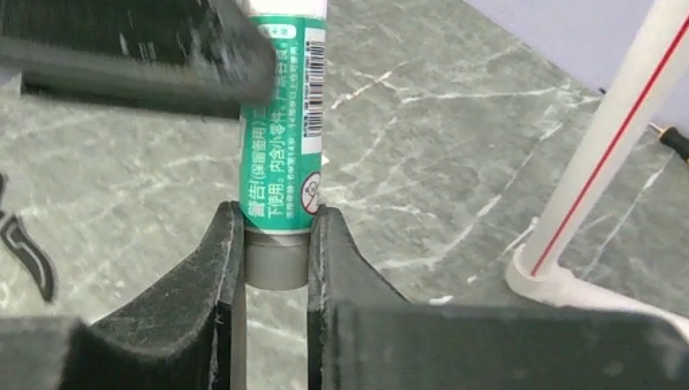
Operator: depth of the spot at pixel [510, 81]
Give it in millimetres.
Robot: The depth is 628mm.
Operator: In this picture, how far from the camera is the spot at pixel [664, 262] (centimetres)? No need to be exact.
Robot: Looks like 52cm.
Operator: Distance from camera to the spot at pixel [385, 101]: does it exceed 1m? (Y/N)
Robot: N
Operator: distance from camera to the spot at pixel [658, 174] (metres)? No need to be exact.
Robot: I'd say 0.57m.
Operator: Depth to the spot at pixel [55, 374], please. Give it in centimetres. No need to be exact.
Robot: Approximately 4cm.
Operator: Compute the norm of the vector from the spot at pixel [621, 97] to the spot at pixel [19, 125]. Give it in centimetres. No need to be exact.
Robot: 59cm or so.
